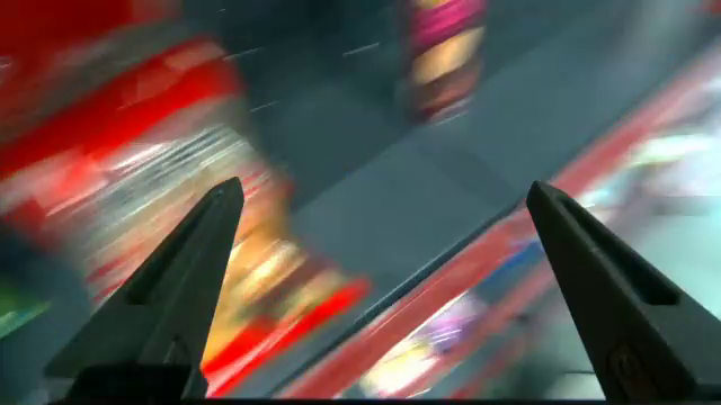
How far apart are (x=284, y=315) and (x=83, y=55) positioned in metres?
0.266

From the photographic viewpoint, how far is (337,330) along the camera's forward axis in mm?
306

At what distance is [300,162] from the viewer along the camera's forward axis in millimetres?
424

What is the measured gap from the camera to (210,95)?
304mm

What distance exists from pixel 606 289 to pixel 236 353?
0.872 feet

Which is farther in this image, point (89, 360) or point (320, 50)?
point (320, 50)

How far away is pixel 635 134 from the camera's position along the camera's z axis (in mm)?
382

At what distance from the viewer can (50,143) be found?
0.276 metres

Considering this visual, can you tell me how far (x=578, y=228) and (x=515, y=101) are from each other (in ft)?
1.159

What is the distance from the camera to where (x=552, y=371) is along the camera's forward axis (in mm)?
1015

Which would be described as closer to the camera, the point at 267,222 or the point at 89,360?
the point at 89,360

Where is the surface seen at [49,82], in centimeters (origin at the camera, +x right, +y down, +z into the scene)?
(-25.0, -10.4, 29.7)

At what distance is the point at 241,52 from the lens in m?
0.409

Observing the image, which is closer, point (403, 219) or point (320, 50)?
point (403, 219)

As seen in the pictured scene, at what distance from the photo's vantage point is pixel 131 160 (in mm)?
280

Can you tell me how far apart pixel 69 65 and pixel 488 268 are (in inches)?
15.59

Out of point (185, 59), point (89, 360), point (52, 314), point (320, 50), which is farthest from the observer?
point (320, 50)

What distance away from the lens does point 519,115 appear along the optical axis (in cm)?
40.2

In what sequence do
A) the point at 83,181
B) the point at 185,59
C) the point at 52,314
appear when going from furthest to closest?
the point at 52,314 → the point at 185,59 → the point at 83,181

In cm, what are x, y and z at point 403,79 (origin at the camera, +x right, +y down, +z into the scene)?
(5.5, -16.7, 46.8)

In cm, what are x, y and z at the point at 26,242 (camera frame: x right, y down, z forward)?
(-35.4, 3.2, 39.3)

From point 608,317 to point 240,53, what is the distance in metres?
0.425

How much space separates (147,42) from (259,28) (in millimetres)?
128
